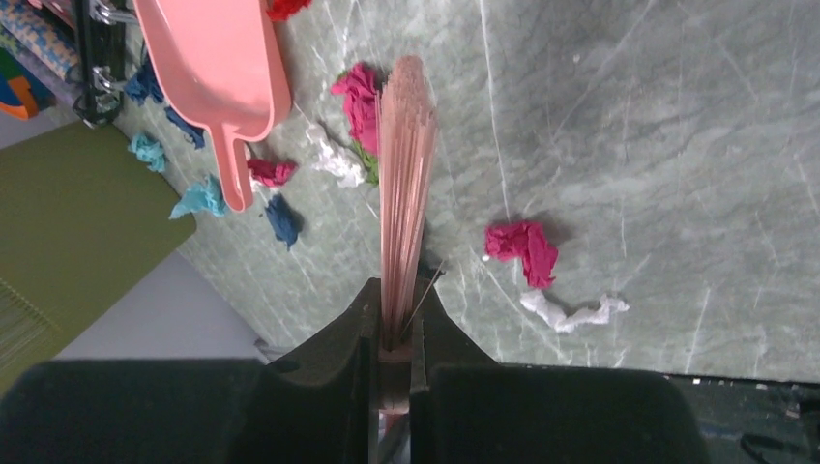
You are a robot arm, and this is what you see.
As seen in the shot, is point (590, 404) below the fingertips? yes
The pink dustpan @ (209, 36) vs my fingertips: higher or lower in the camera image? higher
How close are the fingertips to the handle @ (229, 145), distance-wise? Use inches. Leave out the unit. 11.5
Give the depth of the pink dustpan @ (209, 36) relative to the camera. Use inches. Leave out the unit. 13.3
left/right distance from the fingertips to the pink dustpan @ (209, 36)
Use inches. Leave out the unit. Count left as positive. +6.5
